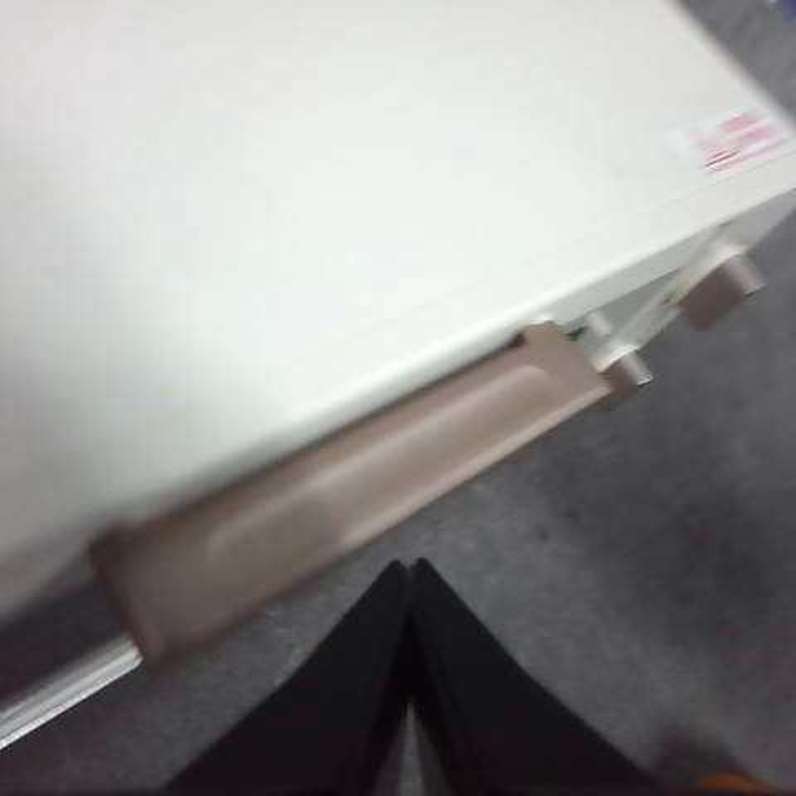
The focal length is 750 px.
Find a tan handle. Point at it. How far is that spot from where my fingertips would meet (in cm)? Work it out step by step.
Where the fingertips would meet: pixel (416, 580), depth ≈ 12.3 cm
Tan handle: pixel (350, 481), depth ≈ 17.1 cm
Forward = object depth − fingertip depth = 17.1 − 12.3 = 4.8 cm
Right of the fingertips ≈ -1.5 cm
Down from the fingertips ≈ -1.1 cm
Distance = √(forward² + right² + down²) = √(4.8² + (-1.5)² + (-1.1)²) = 5.1 cm
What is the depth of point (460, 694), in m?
0.079
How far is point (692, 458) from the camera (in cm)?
46.2
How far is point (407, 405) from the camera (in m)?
0.185
